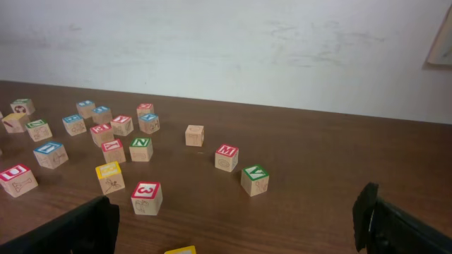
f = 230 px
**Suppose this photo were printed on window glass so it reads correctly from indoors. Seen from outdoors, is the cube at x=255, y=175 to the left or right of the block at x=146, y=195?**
left

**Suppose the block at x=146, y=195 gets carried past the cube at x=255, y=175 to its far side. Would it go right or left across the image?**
right

